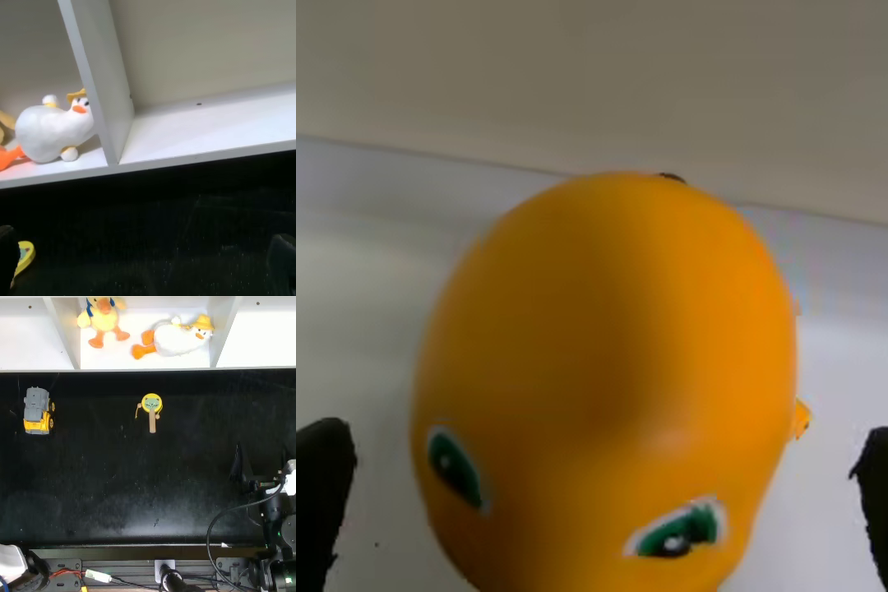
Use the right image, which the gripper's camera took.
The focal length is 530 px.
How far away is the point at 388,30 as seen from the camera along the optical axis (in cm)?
20.7

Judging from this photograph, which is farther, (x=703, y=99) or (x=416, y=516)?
(x=703, y=99)

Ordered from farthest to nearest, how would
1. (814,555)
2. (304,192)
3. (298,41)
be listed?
(304,192) > (298,41) > (814,555)

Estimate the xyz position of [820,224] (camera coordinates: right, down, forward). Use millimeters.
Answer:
(100, -32, 238)

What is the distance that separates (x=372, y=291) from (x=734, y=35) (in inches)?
6.52

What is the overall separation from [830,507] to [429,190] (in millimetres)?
206

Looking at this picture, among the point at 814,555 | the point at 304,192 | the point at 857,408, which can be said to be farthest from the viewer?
the point at 304,192

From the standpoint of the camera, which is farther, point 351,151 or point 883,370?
point 351,151

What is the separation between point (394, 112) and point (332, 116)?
0.034 meters

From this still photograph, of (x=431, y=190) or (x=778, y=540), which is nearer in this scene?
(x=778, y=540)

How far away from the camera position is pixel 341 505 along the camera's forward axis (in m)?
0.095

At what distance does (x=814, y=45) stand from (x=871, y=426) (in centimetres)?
13.2

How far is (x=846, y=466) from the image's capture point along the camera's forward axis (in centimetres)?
18.2

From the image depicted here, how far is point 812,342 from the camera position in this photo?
0.207 metres

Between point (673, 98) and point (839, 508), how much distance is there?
0.156 meters

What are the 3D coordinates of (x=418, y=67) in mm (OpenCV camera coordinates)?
(-72, -94, 218)

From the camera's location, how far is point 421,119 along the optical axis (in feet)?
0.785

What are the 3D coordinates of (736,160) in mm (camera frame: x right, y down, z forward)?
(60, -57, 224)

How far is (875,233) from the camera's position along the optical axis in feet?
0.775

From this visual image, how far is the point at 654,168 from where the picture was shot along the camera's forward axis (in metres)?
0.236

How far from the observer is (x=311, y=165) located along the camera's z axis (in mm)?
252

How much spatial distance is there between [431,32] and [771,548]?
220 millimetres

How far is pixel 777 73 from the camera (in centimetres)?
18.9
